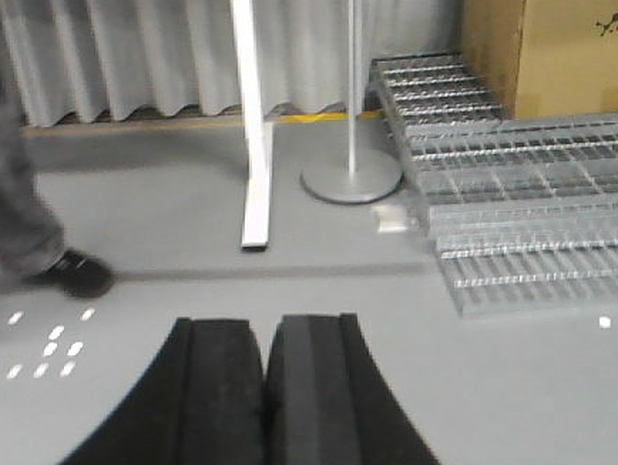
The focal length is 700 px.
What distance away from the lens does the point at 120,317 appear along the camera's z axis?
1.495 metres

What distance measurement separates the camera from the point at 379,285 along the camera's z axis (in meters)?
1.545

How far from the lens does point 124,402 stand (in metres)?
0.104

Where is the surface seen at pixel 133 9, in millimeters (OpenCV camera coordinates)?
(-528, -671, 2053)

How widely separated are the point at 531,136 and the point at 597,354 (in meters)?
0.551

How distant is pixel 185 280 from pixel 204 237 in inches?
6.41

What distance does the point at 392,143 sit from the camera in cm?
205.3

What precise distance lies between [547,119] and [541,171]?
15.9cm

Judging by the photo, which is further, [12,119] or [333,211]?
[333,211]

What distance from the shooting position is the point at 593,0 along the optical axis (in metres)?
1.540

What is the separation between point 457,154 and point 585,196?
0.935 feet

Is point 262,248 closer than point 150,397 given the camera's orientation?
No

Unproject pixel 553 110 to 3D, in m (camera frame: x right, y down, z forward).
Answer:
(0.571, -0.288, 1.681)

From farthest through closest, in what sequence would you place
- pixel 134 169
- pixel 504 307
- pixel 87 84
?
pixel 87 84, pixel 134 169, pixel 504 307

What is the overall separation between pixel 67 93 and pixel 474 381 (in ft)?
5.155

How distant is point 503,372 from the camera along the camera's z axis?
1.334 m

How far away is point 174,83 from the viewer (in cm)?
218.0

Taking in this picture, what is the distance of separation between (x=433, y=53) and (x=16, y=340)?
1501 millimetres

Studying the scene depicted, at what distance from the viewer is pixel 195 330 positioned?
0.405ft

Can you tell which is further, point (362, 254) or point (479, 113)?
point (479, 113)

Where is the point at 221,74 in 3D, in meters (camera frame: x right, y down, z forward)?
(-0.276, -0.498, 2.180)

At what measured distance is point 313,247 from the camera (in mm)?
1668

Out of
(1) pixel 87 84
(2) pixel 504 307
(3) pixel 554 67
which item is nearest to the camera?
(2) pixel 504 307
